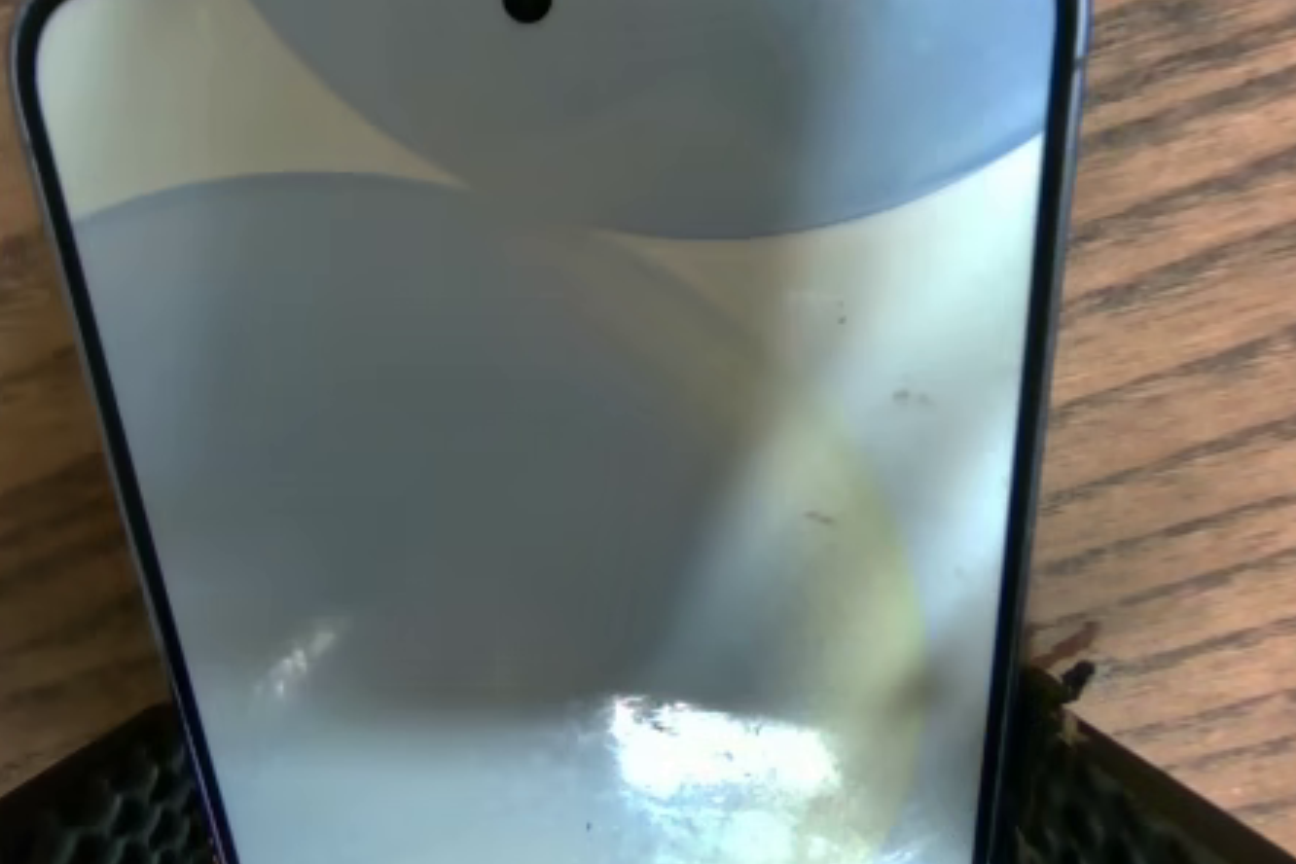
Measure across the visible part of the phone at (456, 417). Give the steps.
Real size ≈ 7.4 cm
Endpoints: (103, 417), (1043, 417)
Size in pixels = 1043 - 103 = 940 px
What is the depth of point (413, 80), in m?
0.065
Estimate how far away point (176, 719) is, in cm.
8.7
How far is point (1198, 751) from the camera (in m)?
0.097
